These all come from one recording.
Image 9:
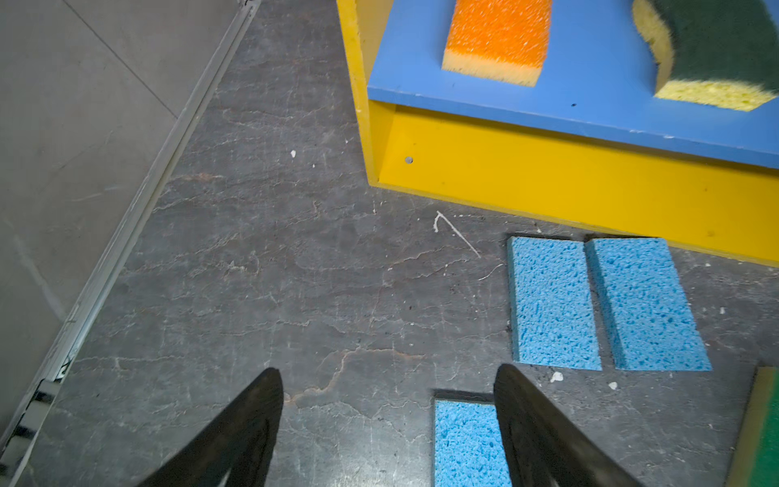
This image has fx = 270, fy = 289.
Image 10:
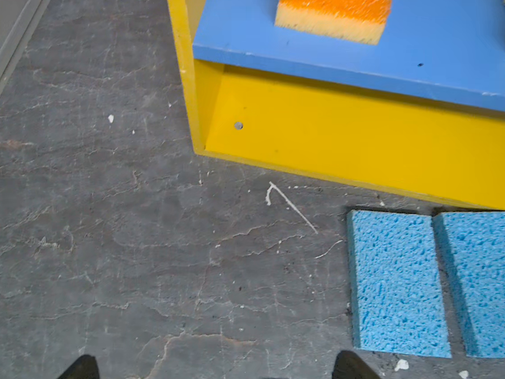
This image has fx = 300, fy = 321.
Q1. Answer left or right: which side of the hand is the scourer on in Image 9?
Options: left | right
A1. right

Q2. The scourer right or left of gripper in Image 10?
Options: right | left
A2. right

